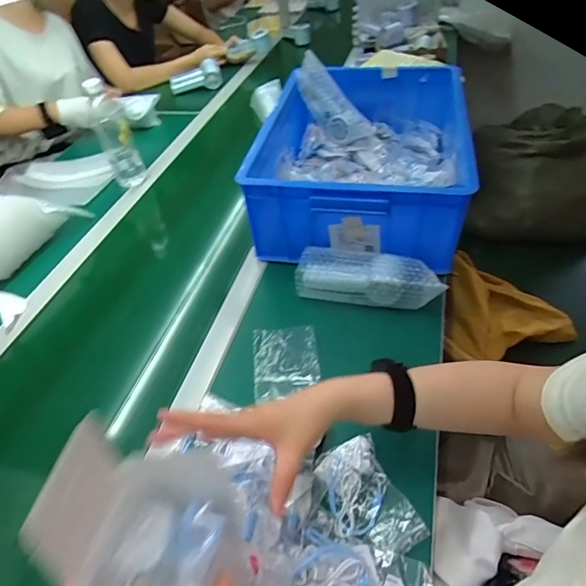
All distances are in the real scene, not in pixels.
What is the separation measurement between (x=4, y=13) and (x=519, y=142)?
1.576 metres

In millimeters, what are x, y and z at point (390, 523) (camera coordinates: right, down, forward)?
(100, 236, 436)

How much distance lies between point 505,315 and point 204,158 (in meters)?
1.159

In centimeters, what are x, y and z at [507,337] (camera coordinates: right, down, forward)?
(69.7, 14.6, 138.1)

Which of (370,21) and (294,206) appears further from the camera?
(370,21)

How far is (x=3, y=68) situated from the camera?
1.096 meters

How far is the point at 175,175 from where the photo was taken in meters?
1.525

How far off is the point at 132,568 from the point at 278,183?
49.5 centimetres

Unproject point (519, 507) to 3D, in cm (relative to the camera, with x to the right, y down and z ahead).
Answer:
(52.9, 50.0, 99.1)

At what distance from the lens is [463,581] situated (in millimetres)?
426

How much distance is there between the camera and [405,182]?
2.502ft

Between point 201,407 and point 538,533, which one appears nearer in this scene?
point 538,533

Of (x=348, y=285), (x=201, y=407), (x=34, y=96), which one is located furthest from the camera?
(x=34, y=96)

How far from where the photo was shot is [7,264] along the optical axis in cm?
74.9

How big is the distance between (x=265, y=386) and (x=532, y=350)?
111.8 centimetres

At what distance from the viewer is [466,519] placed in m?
0.482

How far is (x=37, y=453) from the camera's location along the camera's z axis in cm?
105.7

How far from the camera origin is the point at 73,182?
955 millimetres

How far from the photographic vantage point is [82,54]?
131.2cm

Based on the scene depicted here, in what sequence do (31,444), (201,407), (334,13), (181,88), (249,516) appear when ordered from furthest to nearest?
(334,13) > (181,88) > (31,444) > (201,407) > (249,516)

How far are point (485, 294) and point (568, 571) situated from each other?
1365mm

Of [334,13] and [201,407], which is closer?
[201,407]

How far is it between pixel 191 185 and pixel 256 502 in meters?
1.318
